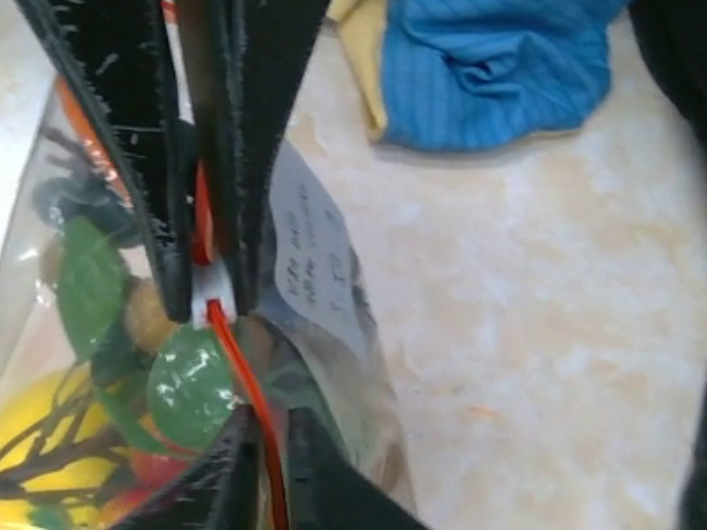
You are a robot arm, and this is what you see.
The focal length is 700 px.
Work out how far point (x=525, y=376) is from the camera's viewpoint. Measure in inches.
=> 16
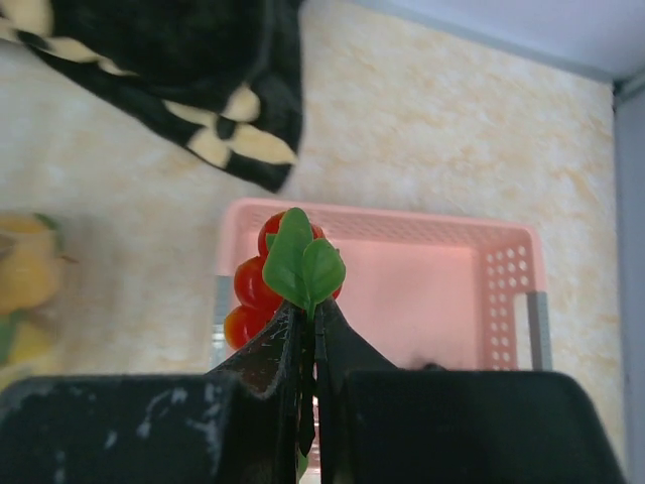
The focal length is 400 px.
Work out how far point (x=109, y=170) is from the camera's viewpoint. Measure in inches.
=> 15
